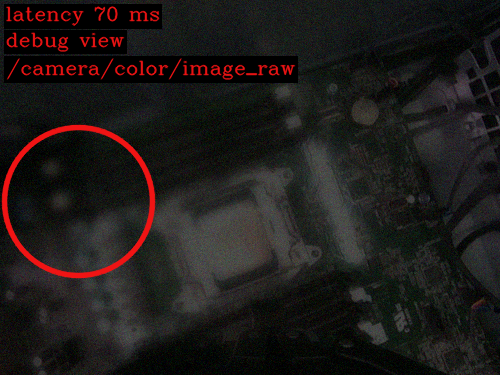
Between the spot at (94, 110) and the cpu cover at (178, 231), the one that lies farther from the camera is the cpu cover at (178, 231).
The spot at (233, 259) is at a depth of 0.195 meters.
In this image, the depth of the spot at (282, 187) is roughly 0.204 meters.
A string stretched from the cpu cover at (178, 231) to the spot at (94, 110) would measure 0.086 meters.
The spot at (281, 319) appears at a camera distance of 0.133 meters.
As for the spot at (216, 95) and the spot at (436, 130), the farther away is the spot at (436, 130).
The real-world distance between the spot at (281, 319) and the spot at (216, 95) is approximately 0.141 meters.
